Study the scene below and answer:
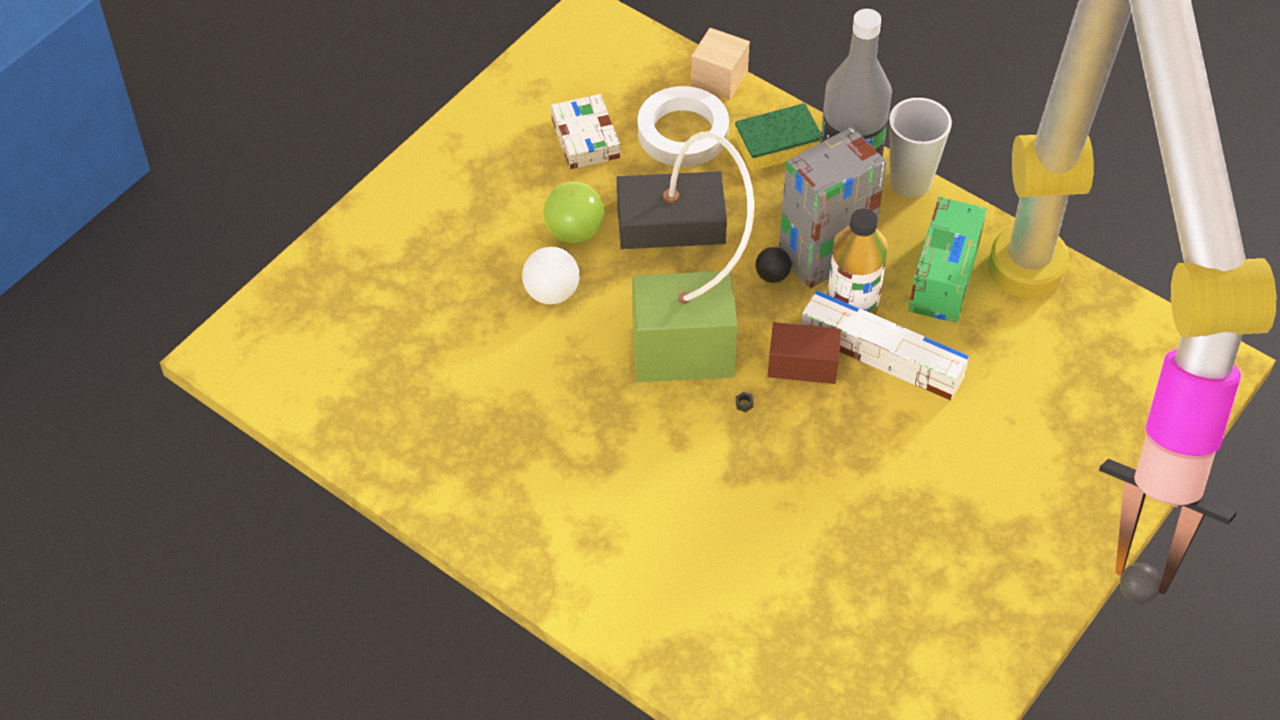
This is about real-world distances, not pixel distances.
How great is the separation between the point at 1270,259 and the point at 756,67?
963mm

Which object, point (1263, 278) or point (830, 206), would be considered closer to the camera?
point (1263, 278)

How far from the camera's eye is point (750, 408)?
231.1 centimetres

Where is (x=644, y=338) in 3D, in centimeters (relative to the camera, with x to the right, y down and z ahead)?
(0.5, -2.4, 226.4)

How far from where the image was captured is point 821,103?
3653 mm

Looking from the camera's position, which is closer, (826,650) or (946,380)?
(826,650)

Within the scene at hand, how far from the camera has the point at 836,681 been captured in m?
2.115

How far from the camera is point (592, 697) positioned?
117.06 inches

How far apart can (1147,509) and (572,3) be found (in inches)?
39.89

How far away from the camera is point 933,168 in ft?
8.054

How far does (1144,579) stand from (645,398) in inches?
24.07

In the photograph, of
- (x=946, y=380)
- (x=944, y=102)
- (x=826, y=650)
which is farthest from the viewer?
(x=944, y=102)

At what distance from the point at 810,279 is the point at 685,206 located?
17.3cm

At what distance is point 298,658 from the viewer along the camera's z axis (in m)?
3.011

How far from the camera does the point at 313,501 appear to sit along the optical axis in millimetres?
3169

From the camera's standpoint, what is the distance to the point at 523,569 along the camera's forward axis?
2.193m

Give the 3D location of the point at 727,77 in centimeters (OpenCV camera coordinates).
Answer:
(11.0, -35.5, 255.9)

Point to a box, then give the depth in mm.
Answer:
(585,131), 2522 mm
